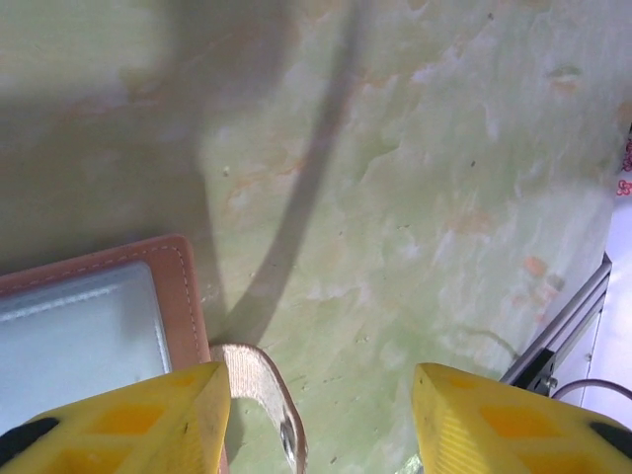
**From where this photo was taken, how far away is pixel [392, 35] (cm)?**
~15 cm

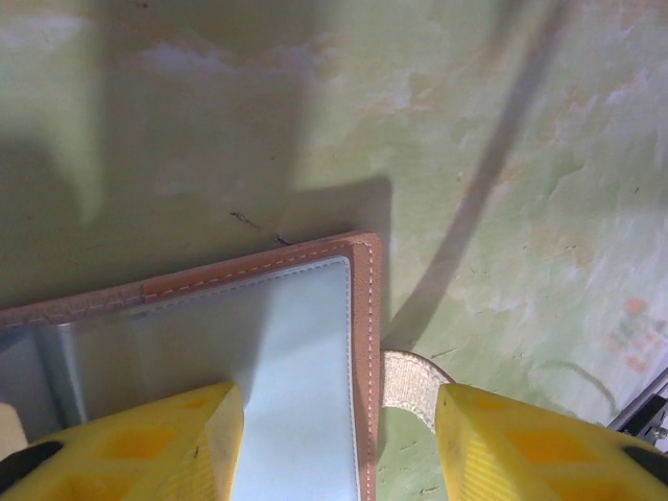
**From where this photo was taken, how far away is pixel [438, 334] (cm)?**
~15 cm

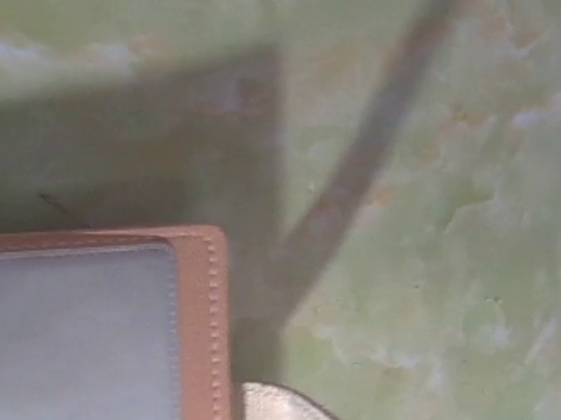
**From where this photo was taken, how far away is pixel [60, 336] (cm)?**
~14 cm

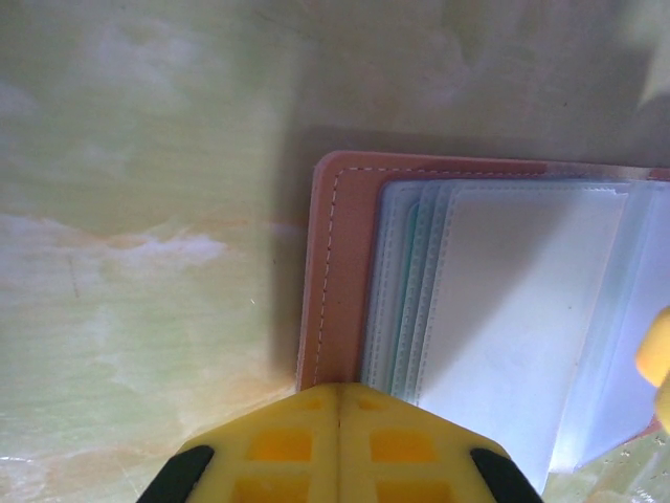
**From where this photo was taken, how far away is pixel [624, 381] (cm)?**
~14 cm

